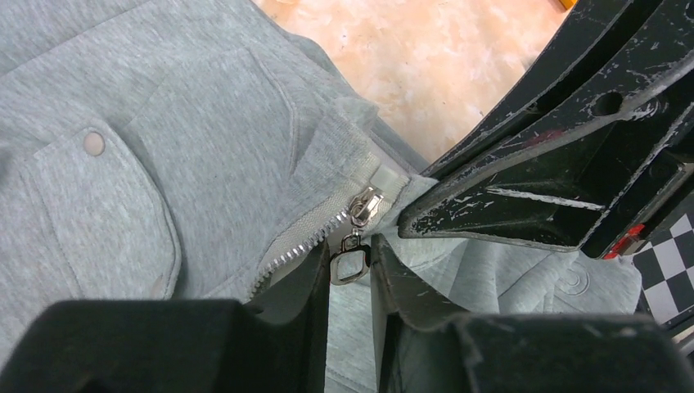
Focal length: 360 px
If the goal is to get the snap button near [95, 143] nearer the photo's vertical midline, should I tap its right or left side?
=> left
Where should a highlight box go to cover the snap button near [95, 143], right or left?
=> left
